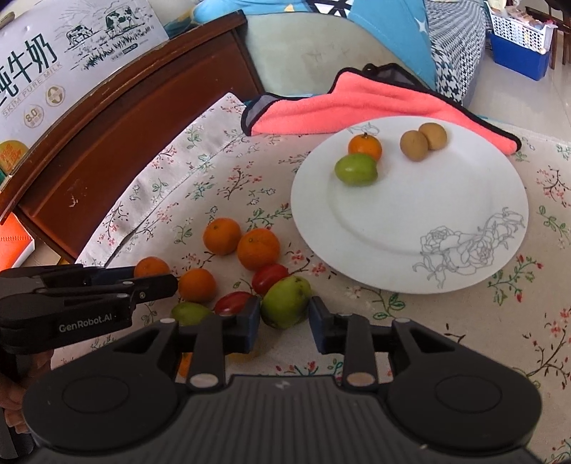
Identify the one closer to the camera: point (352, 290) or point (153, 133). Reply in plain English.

Point (352, 290) is nearer the lens.

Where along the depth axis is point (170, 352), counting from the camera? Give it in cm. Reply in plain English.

The depth is 7.3 centimeters.

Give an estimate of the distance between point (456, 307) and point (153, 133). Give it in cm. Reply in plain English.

About 40.9 centimeters apart.

